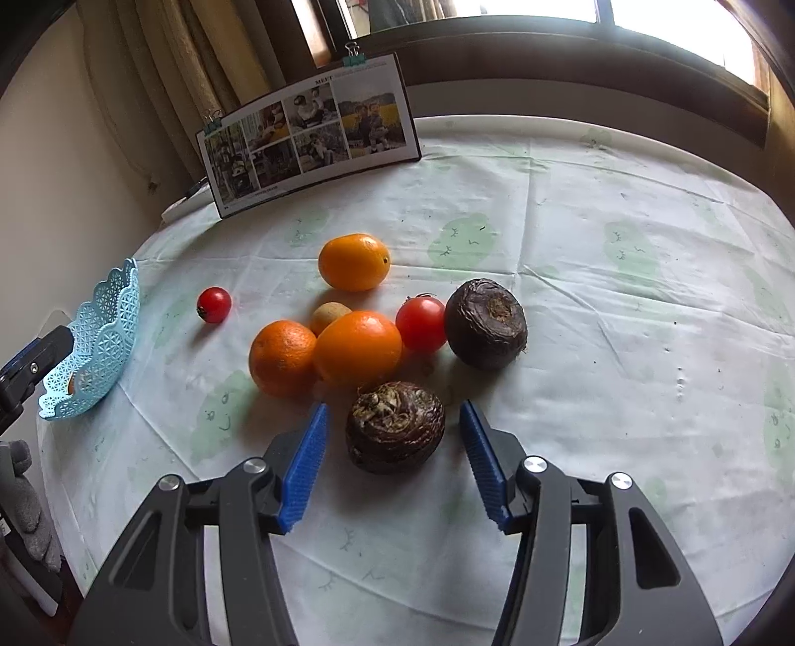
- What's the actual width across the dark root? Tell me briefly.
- To fit around the dark root, the fingers should spread 3.8 cm.
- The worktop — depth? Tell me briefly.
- Relative to the camera, the worktop sits at a depth of 13.8 cm.
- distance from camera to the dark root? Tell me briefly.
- The dark root has a depth from the camera of 10.7 cm.
